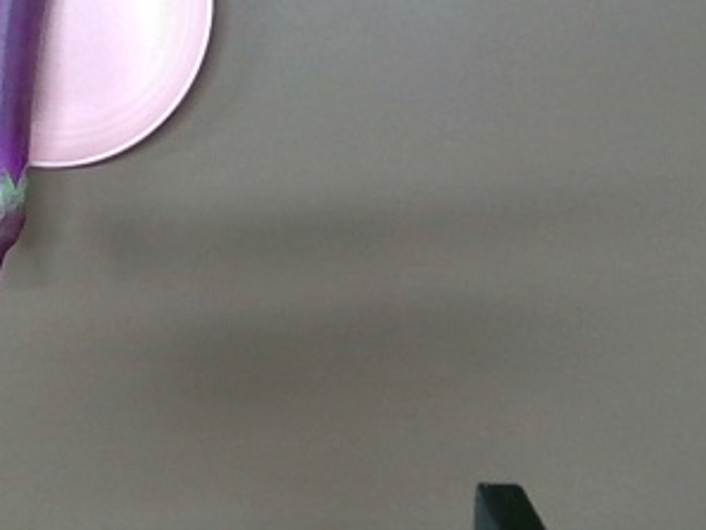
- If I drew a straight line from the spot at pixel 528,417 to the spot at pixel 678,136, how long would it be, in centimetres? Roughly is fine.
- It comes to 20 cm.
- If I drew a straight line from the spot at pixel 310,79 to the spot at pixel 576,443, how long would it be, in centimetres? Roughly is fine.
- It comes to 28 cm.
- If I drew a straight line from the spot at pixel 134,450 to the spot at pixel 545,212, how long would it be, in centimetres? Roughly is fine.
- It comes to 30 cm.
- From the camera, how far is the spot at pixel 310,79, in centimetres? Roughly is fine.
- 54 cm from the camera.
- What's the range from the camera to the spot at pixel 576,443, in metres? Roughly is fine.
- 0.61 m or so.
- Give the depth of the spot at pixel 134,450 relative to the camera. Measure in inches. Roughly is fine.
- Its depth is about 24 in.
